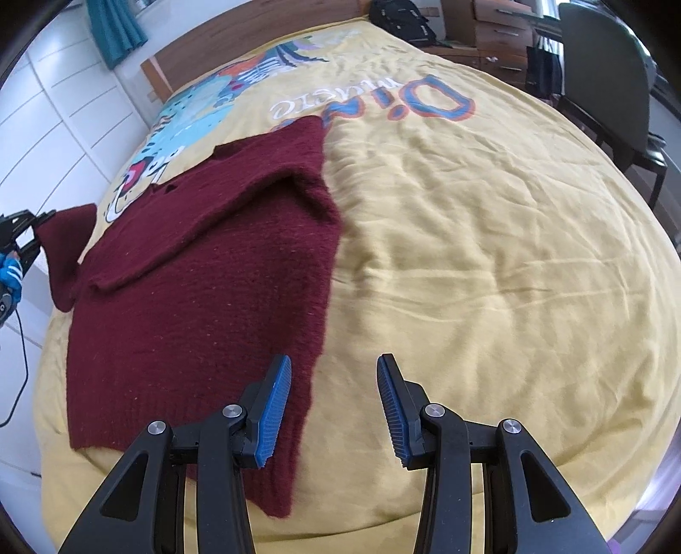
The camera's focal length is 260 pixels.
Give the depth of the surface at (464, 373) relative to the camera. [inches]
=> 5.8
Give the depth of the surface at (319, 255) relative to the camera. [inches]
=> 7.3
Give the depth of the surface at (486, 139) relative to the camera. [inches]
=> 9.4
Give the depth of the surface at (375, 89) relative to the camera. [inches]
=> 15.3
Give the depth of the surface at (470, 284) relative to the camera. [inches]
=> 6.9
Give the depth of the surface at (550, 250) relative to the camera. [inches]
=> 6.4
